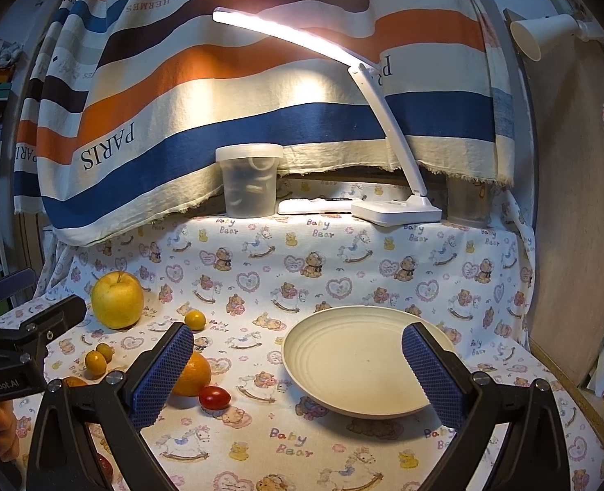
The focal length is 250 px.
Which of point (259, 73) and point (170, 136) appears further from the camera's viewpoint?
point (259, 73)

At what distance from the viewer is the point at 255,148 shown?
32.3cm

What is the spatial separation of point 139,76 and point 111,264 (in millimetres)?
350

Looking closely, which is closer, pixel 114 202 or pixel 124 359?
pixel 124 359

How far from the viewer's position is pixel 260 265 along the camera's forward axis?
1.155 ft

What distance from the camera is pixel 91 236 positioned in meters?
0.318

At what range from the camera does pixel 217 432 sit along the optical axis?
0.519ft

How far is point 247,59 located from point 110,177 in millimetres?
302

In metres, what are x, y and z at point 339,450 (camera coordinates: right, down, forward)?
(0.030, 0.159, 0.146)

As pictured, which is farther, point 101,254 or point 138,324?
point 101,254

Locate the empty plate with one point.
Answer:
[356,409]

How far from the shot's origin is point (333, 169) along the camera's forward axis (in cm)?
38.5

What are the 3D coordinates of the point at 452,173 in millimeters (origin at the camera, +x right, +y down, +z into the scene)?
(201, -97, 284)

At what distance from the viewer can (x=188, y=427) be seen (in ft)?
0.513

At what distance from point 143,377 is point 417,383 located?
0.802 feet

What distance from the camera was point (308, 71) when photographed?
31.9 centimetres

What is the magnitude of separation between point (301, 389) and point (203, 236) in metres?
0.255

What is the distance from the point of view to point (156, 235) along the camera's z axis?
0.362 meters
